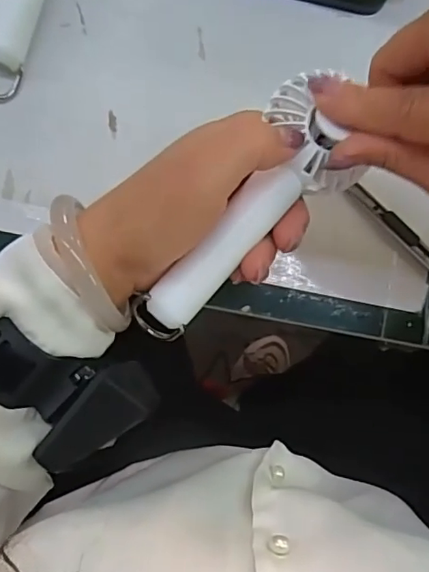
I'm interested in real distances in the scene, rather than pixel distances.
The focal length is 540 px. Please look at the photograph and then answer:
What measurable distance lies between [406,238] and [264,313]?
0.11 m

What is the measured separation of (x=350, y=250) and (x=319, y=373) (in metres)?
0.39

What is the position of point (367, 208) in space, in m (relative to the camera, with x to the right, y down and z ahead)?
(0.101, -0.049, 0.367)

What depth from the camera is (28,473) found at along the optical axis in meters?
0.28

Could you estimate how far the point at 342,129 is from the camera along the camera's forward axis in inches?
9.70

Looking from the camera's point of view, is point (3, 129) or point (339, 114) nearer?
point (339, 114)

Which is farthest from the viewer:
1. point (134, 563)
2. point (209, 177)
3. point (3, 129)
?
point (3, 129)

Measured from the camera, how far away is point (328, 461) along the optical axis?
0.72m

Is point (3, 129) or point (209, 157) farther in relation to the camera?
point (3, 129)

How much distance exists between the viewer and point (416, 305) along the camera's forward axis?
364 mm

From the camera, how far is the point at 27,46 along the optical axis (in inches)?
13.98

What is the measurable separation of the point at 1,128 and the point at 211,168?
0.20 meters

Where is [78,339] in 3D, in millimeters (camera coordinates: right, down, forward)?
(-65, 26, 257)

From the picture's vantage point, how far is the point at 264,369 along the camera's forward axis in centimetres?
87.0

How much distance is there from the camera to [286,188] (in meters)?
0.27

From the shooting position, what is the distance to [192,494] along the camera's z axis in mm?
249

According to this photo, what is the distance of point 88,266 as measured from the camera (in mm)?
242

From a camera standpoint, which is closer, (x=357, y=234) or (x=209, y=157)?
(x=209, y=157)

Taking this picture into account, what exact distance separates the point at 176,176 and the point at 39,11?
0.20m

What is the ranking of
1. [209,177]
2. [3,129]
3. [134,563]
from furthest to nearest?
[3,129], [209,177], [134,563]

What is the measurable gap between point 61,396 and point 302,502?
13.1cm

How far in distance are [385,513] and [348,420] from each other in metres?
0.41

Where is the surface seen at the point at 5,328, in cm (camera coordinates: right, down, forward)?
(-9.6, 2.0, 24.6)
